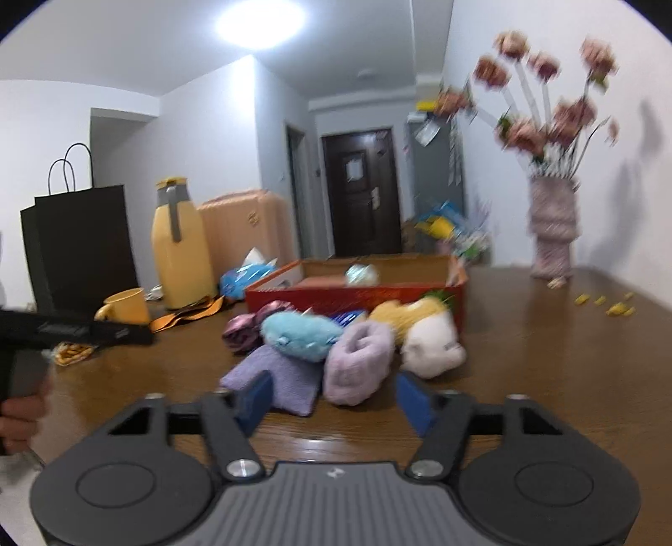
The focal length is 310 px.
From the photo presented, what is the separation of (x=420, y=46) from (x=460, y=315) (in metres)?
3.317

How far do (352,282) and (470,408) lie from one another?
50.6 centimetres

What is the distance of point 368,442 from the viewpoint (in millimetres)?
235

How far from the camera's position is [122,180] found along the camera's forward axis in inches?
126.33

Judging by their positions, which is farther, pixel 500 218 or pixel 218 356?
pixel 500 218

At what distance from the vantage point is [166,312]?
2.182ft

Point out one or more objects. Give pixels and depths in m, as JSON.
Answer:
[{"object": "yellow-and-white plush", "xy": [424, 336], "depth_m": 0.313}, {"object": "light blue plush", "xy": [300, 336], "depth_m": 0.305}, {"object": "black paper bag", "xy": [80, 248], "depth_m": 0.482}]

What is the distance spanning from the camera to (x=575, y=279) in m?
0.573

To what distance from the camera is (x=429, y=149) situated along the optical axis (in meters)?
2.835

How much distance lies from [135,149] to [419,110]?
3496 millimetres

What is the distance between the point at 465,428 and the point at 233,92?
3.592 meters

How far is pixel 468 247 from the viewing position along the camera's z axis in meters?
2.041

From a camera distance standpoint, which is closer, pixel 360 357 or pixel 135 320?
pixel 360 357

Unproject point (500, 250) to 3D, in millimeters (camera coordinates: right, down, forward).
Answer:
(1044, -344, 1782)

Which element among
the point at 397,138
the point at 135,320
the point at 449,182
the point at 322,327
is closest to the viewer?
the point at 322,327

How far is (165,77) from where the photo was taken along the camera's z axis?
93.50 inches

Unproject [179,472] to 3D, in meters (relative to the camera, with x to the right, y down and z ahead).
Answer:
(-0.031, 0.033, 0.050)

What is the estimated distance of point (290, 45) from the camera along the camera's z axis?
237.0 cm
